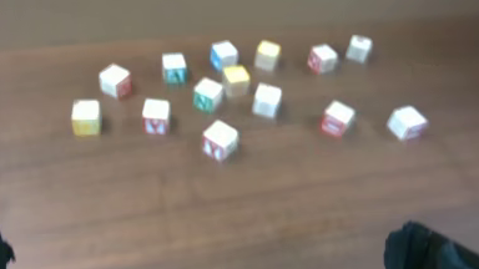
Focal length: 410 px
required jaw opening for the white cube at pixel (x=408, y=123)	0.04 meters
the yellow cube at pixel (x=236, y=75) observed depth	0.56 meters
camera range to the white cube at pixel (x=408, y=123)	0.52 meters
